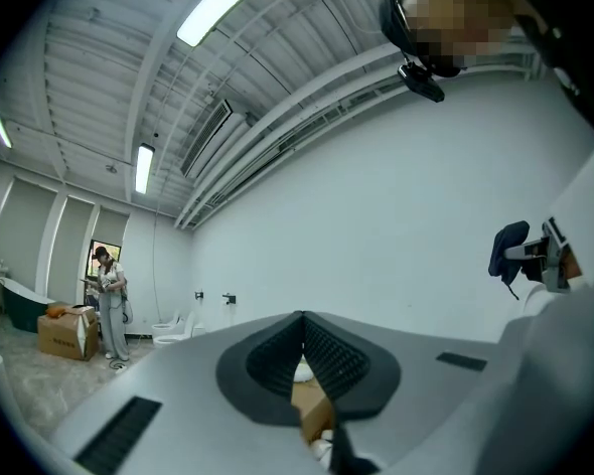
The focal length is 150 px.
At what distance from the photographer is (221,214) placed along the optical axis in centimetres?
231.1

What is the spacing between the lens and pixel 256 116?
4.396 ft

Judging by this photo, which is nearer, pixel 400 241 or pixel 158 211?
pixel 400 241

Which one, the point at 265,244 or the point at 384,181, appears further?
the point at 265,244

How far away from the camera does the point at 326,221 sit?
1090 millimetres

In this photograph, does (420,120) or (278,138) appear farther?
(278,138)

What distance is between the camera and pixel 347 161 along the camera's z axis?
3.548 ft

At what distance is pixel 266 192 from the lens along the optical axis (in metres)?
1.653

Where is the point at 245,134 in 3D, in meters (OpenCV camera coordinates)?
(-0.489, -0.970, 1.229)

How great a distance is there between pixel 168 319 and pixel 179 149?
3.159 metres

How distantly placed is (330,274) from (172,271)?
338.6cm

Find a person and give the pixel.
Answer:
(108, 300)

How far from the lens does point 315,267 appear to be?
1.070m

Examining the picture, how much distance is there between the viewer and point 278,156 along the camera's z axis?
1538mm

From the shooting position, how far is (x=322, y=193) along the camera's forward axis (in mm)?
1167

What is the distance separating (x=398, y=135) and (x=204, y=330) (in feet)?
9.953

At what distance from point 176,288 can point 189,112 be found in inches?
125.67

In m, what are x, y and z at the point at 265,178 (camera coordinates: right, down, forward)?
(-0.381, -0.706, 1.734)
